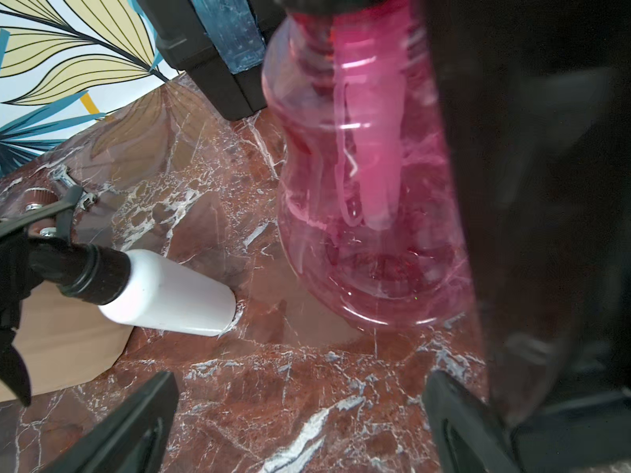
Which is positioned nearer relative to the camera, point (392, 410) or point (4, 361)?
point (4, 361)

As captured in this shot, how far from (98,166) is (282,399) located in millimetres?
446

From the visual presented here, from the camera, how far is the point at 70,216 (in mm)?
131

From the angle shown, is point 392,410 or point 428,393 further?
point 392,410

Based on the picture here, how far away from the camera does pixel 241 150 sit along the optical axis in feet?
1.10

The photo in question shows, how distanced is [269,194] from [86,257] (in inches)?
7.20

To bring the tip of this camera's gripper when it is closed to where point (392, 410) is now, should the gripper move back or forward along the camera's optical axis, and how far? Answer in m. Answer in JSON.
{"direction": "forward", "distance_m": 0.101}

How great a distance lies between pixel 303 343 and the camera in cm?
22.9

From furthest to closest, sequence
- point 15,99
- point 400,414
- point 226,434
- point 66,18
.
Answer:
point 15,99 → point 66,18 → point 226,434 → point 400,414

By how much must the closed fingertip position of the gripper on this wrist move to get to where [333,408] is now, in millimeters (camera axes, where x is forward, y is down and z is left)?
(111, 73, -19)

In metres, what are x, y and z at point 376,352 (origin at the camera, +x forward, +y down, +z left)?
(0.213, 0.084, -0.047)

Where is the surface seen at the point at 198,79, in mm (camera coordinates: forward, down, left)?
(293, -167, 134)

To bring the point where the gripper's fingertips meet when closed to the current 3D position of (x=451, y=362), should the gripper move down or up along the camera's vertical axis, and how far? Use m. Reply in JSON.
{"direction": "down", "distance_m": 0.034}

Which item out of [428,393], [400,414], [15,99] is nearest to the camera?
[428,393]

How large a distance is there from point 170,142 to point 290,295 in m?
0.30

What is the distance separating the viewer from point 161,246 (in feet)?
1.03

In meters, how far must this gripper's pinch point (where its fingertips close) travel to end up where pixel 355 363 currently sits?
0.13

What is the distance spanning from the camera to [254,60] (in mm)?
275

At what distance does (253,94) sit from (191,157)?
118 millimetres

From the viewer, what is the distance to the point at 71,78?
0.43 m

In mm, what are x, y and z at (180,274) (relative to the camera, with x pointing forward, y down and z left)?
(194, 26, 102)

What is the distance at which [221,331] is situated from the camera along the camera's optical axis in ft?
0.81

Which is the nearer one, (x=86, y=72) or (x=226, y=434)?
(x=226, y=434)

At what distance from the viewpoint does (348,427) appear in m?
0.20

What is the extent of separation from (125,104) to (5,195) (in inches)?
10.86

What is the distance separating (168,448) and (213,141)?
32.3cm

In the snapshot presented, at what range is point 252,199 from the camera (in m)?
0.30
